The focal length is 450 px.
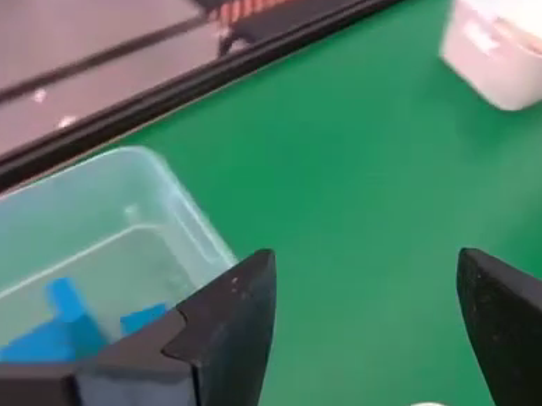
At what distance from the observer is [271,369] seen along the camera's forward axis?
32.1 centimetres

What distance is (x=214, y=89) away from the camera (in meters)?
0.472

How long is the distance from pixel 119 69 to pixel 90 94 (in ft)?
0.513

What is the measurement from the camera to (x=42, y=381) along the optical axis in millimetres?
38

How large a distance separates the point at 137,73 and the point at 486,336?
1.795 m

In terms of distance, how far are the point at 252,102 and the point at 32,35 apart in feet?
5.541

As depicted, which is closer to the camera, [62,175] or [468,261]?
[468,261]

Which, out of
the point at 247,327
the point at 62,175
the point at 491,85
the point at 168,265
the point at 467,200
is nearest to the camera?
the point at 247,327

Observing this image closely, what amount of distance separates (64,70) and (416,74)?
1.548 metres

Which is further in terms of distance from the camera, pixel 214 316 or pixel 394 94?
pixel 394 94

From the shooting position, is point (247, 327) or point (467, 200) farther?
point (467, 200)

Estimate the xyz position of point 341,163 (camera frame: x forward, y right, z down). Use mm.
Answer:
(427, 68, -37)

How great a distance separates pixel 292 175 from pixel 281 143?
4.0 cm

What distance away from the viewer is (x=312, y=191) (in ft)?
1.337

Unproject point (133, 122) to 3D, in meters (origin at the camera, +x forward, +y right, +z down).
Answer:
(0.431, -0.124, -0.075)

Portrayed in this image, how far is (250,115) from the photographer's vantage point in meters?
0.455

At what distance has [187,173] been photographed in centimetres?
41.2

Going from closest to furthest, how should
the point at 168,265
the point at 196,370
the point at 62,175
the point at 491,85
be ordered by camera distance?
the point at 196,370
the point at 62,175
the point at 168,265
the point at 491,85

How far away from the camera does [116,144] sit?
42.6cm

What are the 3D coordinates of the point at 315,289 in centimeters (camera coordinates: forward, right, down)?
(35.5, 3.5, 6.8)

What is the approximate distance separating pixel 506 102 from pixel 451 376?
1.001 ft

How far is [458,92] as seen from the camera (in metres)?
0.492

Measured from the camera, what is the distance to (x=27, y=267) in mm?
345
